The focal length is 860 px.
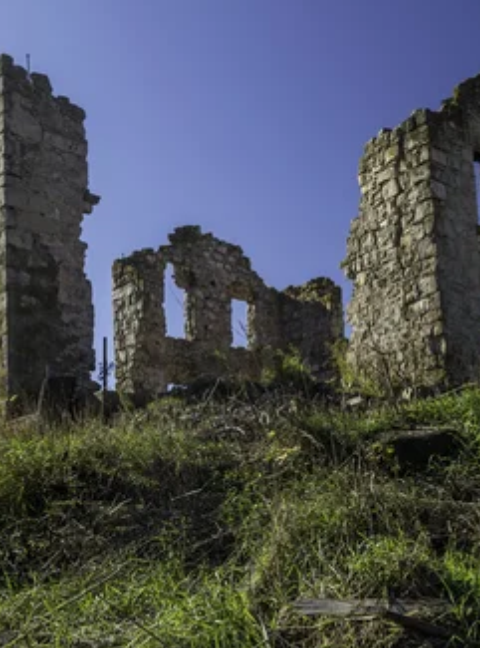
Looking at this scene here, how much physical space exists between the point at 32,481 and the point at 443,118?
31.0 ft

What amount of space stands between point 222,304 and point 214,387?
10.3 m

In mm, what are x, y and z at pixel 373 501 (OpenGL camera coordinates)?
(691, -919, -4444)

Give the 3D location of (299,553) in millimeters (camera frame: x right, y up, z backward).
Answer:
(277, -1064, -3971)

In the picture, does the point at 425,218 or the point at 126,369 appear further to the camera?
the point at 126,369

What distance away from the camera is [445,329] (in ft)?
37.7

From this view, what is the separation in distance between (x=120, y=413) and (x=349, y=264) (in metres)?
6.47

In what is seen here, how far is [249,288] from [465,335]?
7425mm

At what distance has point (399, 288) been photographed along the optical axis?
12273 millimetres

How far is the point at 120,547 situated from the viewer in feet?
15.0

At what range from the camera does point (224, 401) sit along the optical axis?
23.8 ft

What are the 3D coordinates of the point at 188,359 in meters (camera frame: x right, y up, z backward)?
(-1.00, -0.69, -16.59)

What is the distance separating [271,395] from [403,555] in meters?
3.09

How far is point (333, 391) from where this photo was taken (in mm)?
7873

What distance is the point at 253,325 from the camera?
1853 cm

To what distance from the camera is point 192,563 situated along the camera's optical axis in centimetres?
434

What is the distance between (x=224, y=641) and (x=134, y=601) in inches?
29.7

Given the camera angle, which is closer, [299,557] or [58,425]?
[299,557]

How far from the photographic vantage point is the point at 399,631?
3.11 m

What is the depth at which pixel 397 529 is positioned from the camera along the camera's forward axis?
4.23 m

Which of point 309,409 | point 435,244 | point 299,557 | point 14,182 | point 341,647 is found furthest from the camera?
point 435,244

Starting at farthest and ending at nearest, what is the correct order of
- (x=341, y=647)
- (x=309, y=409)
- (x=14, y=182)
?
(x=14, y=182), (x=309, y=409), (x=341, y=647)
